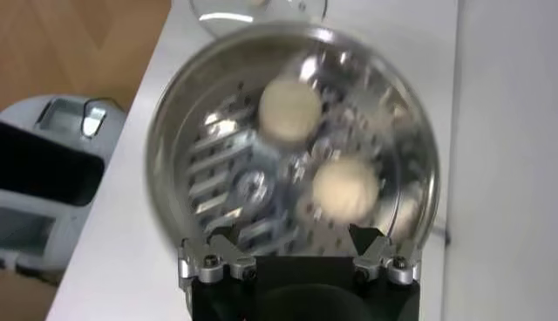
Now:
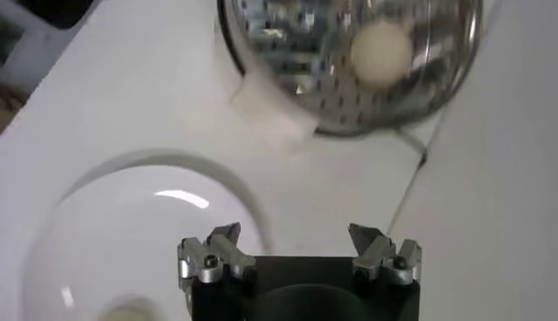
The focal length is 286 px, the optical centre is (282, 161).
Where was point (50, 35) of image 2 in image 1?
[74, 211]
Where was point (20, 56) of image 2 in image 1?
[55, 238]
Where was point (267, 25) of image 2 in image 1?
[223, 212]
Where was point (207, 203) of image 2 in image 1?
out of view
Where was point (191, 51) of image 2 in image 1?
hidden
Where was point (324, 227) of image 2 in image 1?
out of view
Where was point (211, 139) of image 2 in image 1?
hidden
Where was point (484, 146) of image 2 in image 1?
[511, 198]
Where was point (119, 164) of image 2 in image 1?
out of view
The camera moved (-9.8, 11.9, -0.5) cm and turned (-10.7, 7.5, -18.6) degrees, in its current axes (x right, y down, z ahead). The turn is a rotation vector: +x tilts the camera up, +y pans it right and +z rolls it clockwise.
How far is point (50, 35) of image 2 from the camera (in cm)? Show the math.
Same point in image 1: (74, 211)
Lens distortion: small
Corrected for the turn = (74, 211) rotated by (10.7, -7.5, 18.6) degrees = (12, 77)
Shift in y = 77 - 35 = 42 px
Pixels from centre = 77 - 161 = -84 px
Depth = (focal length * move down - pixels from centre * move ahead) / shift = (286 * 11.9 - (-84) * (-0.5)) / 42 = (3403.4 - 42) / 42 = 3361.4 / 42 = 80.0 cm
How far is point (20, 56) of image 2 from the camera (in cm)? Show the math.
Same point in image 1: (55, 238)
Lens distortion: small
Corrected for the turn = (55, 238) rotated by (10.7, -7.5, 18.6) degrees = (-16, 99)
Shift in y = 99 - 56 = 43 px
Pixels from centre = 99 - 161 = -62 px
Depth = (focal length * move down - pixels from centre * move ahead) / shift = (286 * 11.9 - (-62) * (-0.5)) / 43 = (3403.4 - 31) / 43 = 3372.4 / 43 = 78.4 cm
